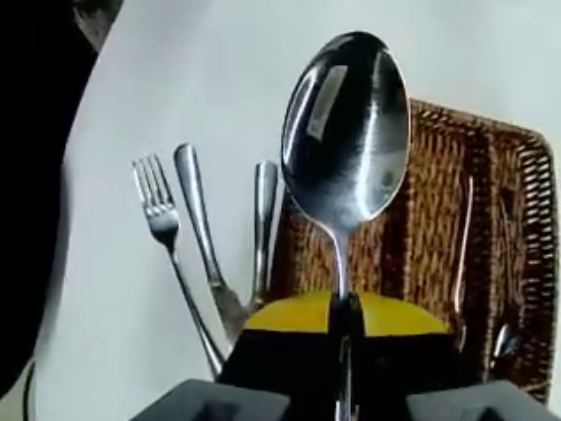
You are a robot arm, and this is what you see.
The spot at pixel <515, 13>: how much farther than the spot at pixel <61, 252>? (Unit: inches) Answer in a sentence.
Depth difference is 4.8 inches.

How far does the camera sit from the spot at pixel <360, 131>? (Unit: inches) Tell me briefly.
4.8 inches.

Depth estimate for the spot at pixel <165, 112>, please. (Unit: inches) Tell me briefly.
Estimated at 12.1 inches.

